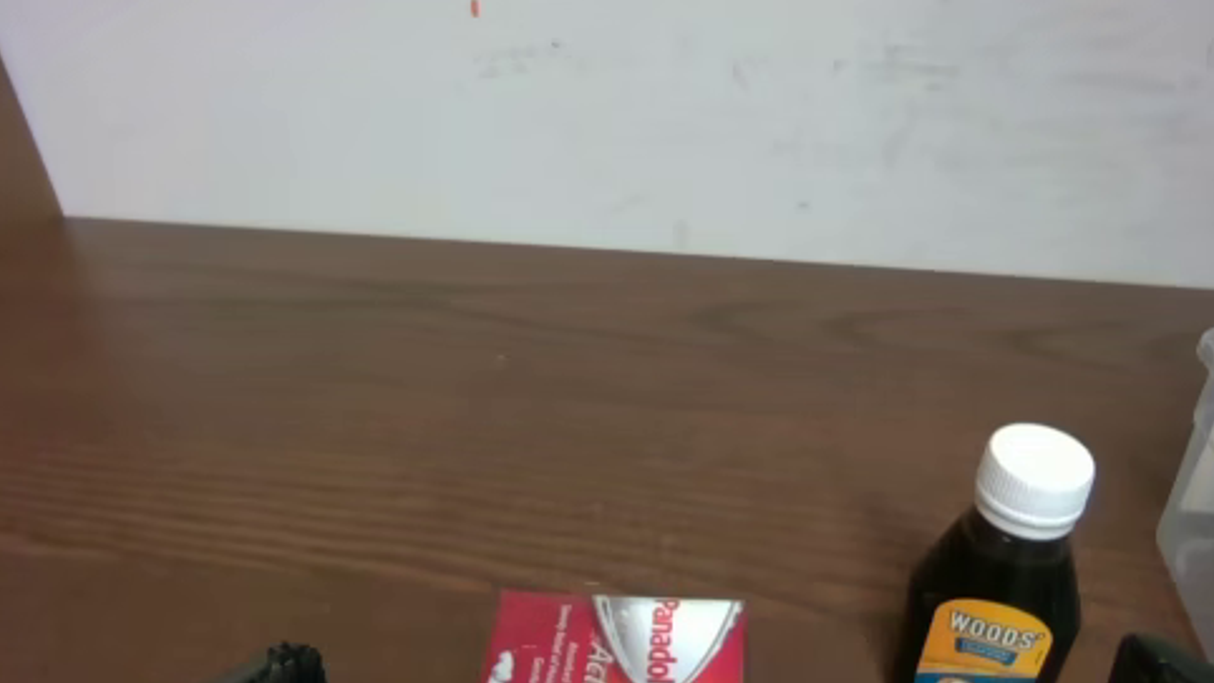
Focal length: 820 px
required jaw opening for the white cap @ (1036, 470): 1.2 inches
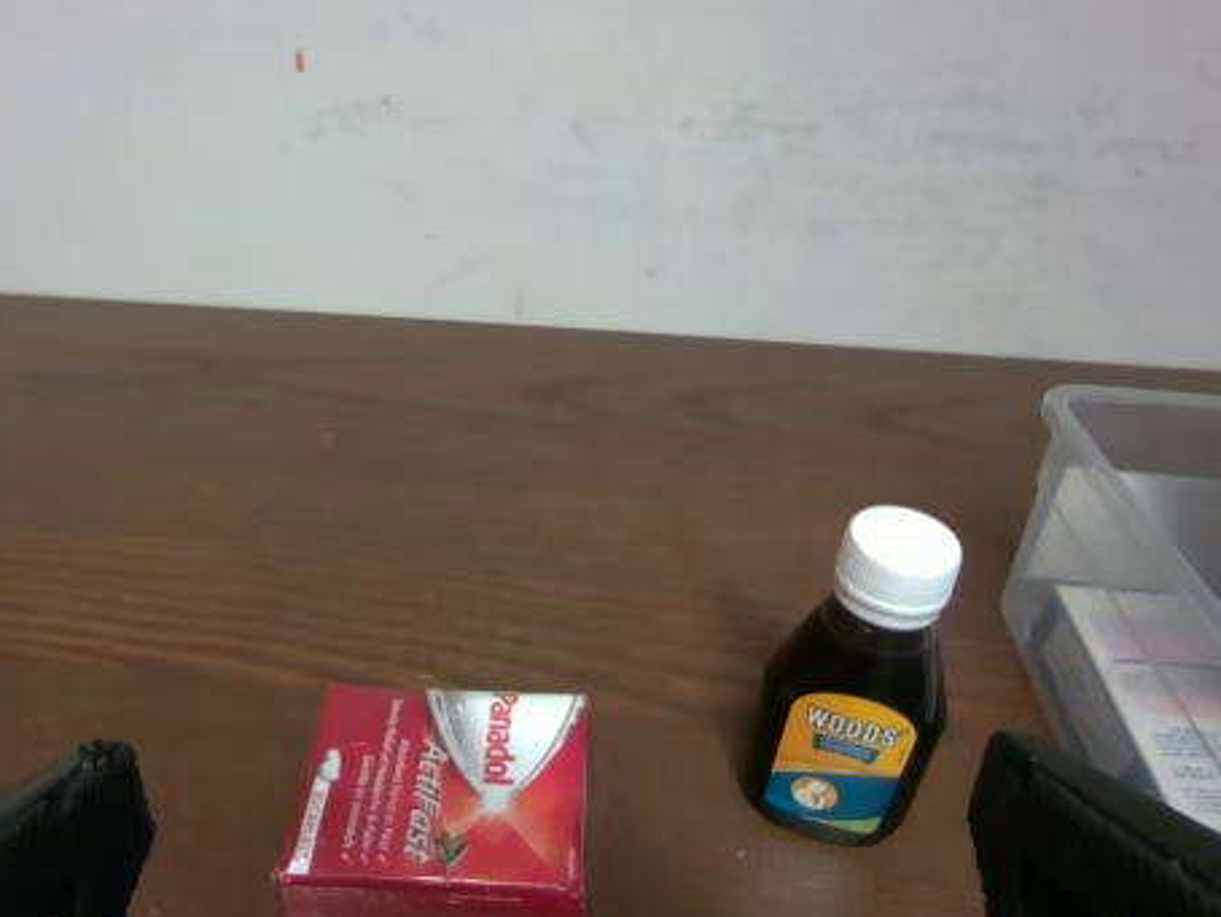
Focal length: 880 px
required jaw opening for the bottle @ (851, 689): 1.9 inches
